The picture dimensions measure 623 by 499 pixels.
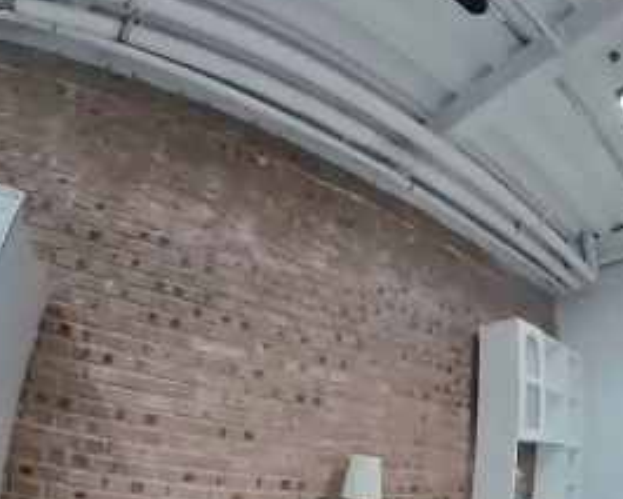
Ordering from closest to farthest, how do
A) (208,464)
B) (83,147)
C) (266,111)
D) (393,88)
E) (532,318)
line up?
(208,464), (83,147), (266,111), (393,88), (532,318)

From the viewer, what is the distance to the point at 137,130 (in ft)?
4.61

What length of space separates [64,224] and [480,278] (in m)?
2.35

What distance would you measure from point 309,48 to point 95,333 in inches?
63.82

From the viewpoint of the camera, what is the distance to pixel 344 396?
4.694 feet

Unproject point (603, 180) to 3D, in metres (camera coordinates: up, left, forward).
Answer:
(0.579, -2.010, 2.135)

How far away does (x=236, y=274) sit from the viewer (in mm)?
1390

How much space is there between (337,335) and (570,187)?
2.06m

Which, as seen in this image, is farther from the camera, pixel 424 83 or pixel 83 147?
pixel 424 83

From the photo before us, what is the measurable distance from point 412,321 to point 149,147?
150.0 cm

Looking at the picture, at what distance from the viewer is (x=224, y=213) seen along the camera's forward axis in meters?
1.47

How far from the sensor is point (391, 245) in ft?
6.30

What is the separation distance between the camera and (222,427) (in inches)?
44.42

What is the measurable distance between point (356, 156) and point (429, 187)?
1.593 feet

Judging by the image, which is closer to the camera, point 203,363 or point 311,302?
point 203,363

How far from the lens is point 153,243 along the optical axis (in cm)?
126.5

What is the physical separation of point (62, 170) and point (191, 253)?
0.59 meters

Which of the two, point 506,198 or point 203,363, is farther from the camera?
point 506,198

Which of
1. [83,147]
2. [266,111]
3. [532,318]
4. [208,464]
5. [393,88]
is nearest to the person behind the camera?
[208,464]

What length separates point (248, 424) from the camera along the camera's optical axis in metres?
1.18

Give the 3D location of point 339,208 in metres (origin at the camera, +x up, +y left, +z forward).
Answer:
(0.210, -0.142, 1.819)

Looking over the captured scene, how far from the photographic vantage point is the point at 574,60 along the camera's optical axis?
1.32m

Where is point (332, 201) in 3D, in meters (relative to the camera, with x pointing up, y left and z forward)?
(0.244, -0.106, 1.811)
